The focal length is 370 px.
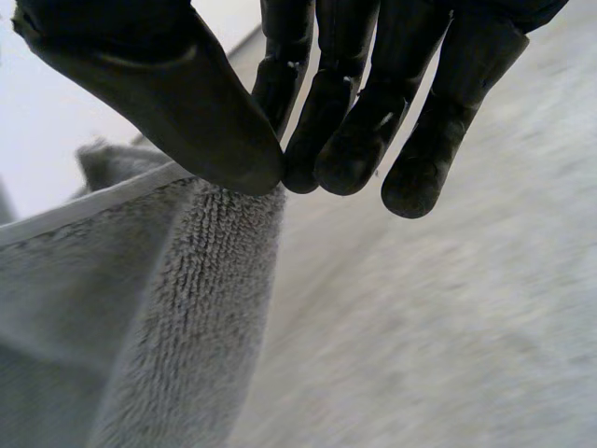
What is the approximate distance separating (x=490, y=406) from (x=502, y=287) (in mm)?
174

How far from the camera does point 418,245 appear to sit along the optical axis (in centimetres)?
63.2

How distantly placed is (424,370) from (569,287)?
0.821ft

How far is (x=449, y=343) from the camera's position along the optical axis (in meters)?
0.561

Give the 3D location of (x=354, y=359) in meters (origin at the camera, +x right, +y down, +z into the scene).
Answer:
(0.095, 0.222, 0.585)

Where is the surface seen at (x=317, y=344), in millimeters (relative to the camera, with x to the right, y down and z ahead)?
(37, 205, 608)

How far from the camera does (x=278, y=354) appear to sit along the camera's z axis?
24.34 inches

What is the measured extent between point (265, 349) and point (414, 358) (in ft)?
0.798

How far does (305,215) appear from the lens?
2.326ft

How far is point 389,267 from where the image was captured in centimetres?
63.0

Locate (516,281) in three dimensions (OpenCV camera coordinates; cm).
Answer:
(34.6, 9.5, 57.1)

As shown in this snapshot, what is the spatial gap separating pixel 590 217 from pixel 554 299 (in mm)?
149

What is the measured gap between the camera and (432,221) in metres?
0.642

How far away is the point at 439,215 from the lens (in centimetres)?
64.3

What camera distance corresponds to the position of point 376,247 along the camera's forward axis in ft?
2.128

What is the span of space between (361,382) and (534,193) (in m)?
0.425

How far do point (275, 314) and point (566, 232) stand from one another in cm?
49.2

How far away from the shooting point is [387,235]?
65.2 cm
